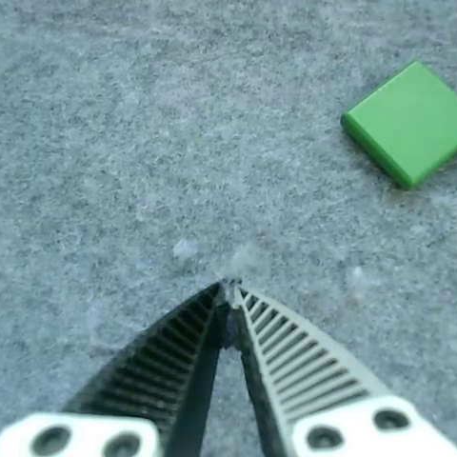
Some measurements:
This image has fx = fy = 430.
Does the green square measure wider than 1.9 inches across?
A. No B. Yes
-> A. No
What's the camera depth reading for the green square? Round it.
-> 6 inches
